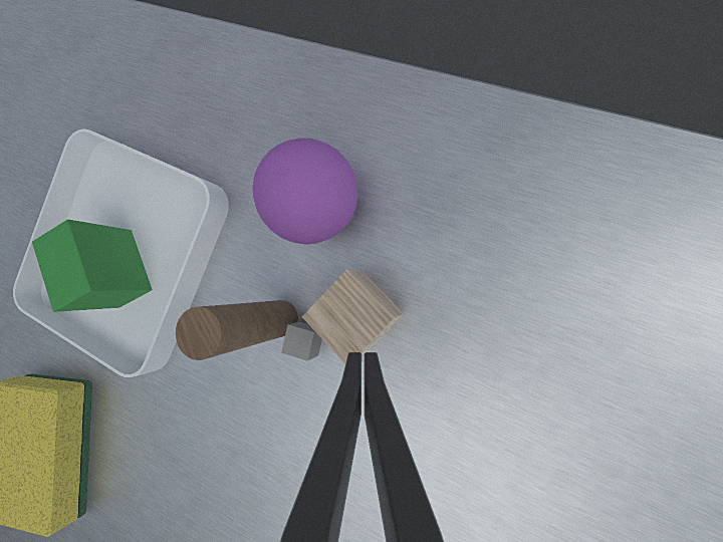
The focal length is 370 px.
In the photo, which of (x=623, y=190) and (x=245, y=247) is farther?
(x=245, y=247)

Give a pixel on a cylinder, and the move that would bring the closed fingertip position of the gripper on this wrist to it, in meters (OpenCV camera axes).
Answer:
(232, 326), offset (-0.066, -0.017, 0.019)

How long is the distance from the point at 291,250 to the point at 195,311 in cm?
9.7

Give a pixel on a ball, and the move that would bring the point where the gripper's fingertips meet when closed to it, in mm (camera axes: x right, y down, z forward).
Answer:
(304, 191), offset (-31, -88, 31)

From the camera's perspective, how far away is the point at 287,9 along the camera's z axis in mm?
1301

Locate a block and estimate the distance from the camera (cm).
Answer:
[351,314], 21.5 cm

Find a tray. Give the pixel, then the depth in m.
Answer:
(158,234), 0.295 m

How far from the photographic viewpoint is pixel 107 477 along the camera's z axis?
0.30 metres

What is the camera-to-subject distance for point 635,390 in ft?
0.70

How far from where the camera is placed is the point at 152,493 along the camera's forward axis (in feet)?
0.95

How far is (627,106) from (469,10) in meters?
0.54

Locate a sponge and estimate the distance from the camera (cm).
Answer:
[43,452], 28.1 cm

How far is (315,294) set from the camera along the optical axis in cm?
26.3

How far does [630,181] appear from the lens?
21.7 centimetres

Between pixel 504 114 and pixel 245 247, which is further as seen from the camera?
pixel 245 247

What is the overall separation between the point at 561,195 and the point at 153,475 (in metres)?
0.36

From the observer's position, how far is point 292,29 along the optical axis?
1293 mm

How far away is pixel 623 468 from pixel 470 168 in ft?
0.65

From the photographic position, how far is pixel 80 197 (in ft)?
1.04

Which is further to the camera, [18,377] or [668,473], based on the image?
[18,377]

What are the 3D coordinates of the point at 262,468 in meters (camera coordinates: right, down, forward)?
(-0.071, 0.142, 0.268)

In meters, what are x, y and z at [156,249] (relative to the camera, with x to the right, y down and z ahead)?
(-0.162, -0.017, 0.295)
